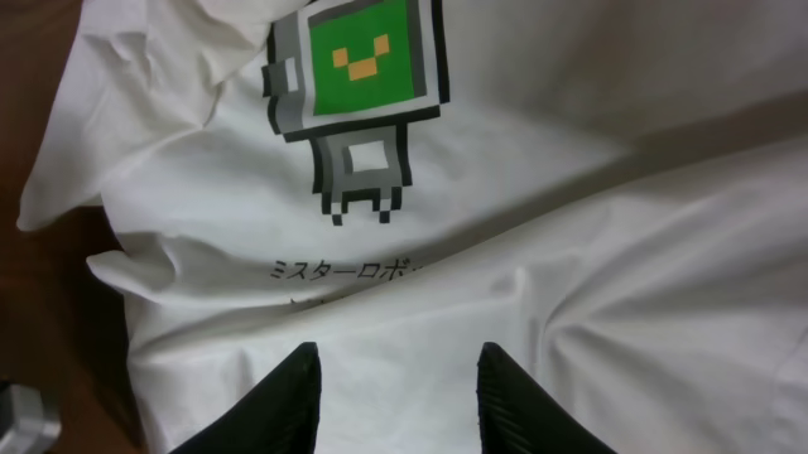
The axial distance from the jaws to the white fabric @ (635, 291) is 78 mm.
The side-to-side move that centers the gripper on the white fabric @ (635, 291) is 102 mm to the right.
